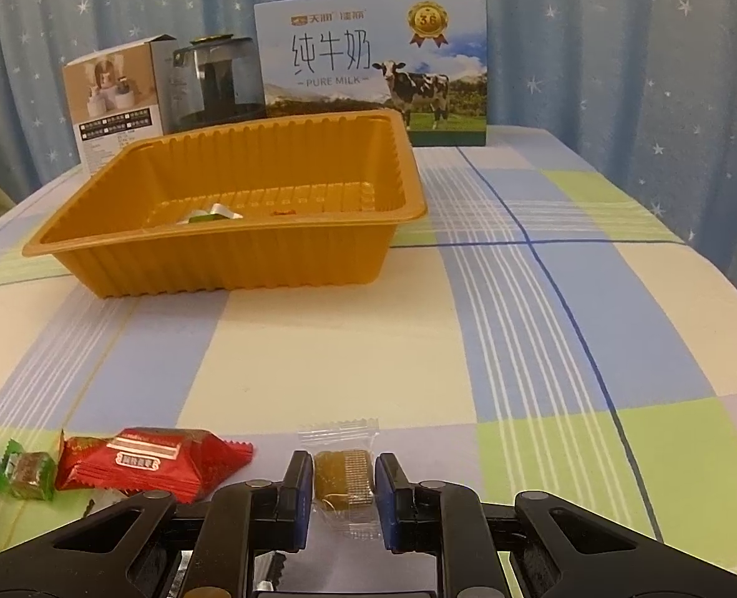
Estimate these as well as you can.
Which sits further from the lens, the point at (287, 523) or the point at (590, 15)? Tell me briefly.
The farther one is the point at (590, 15).
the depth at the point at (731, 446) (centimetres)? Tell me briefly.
Its depth is about 18.0 centimeters.
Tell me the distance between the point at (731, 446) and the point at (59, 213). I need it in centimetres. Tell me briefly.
Estimated: 46.6 centimeters.
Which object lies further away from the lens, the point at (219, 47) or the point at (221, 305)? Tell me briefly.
The point at (219, 47) is more distant.
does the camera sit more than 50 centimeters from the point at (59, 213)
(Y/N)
N
